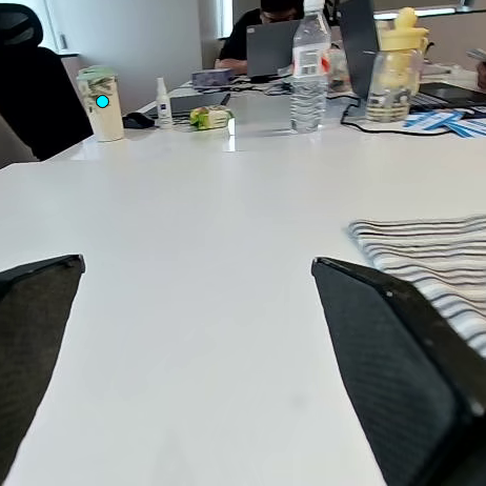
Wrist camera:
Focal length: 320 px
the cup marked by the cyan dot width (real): 7.9cm
